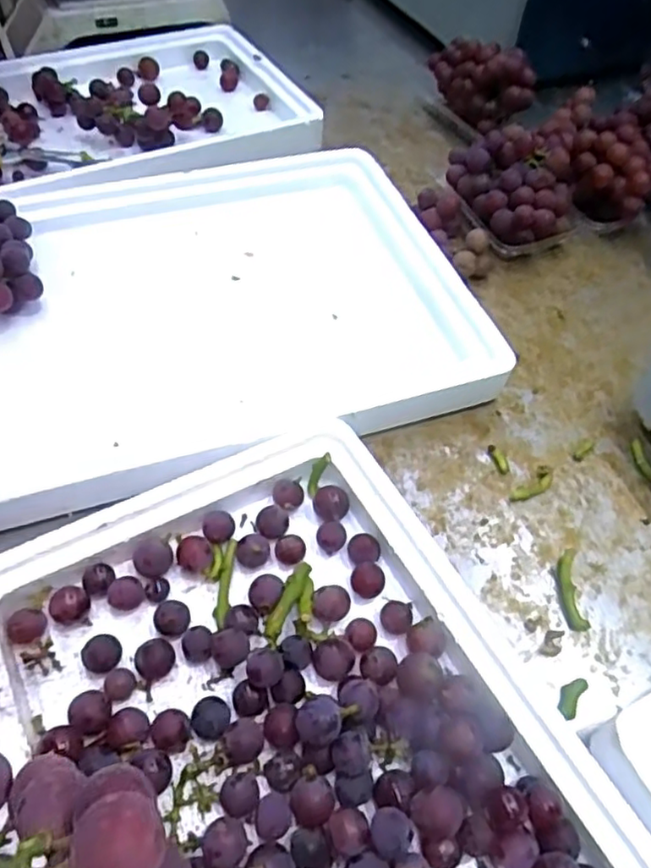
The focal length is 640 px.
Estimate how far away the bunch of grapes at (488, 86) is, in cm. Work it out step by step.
Edge pixels: (456, 38), (507, 121)
Physical size ≈ 12.7 cm
Apparent size = sqrt((507 - 456)^2 + (121 - 38)^2) = 97 px
Depth = focal length * physical size / apparent size = 640 * 12.7 / 97 = 83.8 cm
